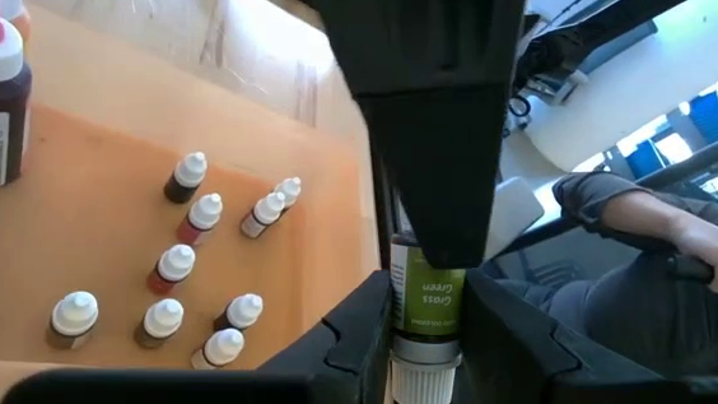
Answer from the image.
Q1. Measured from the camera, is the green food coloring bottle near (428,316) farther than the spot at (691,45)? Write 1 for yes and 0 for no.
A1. 0

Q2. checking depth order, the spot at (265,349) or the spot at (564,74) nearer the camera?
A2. The spot at (265,349).

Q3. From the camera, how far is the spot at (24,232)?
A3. ~23.0 centimeters.

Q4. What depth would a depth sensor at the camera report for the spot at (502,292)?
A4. ~8.7 centimeters.

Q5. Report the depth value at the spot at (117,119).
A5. ~29.9 centimeters.

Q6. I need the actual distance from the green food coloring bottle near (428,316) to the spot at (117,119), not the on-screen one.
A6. ~29.2 centimeters.

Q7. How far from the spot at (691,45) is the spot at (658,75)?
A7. ~23.2 centimeters.

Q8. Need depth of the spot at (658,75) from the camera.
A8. ~267.1 centimeters.

